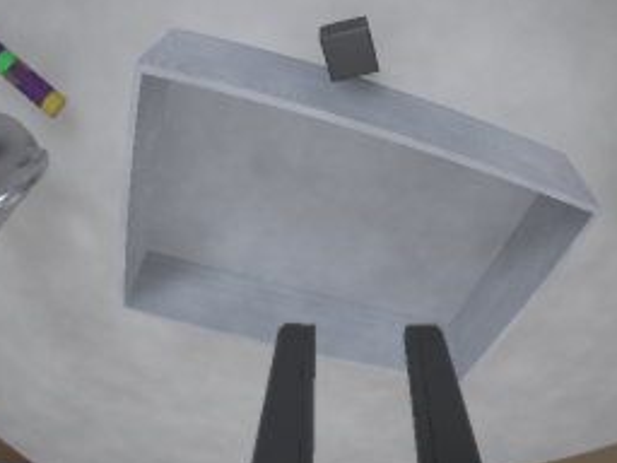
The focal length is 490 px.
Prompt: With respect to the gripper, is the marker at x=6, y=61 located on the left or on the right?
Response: left

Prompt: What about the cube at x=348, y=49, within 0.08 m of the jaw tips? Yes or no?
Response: no

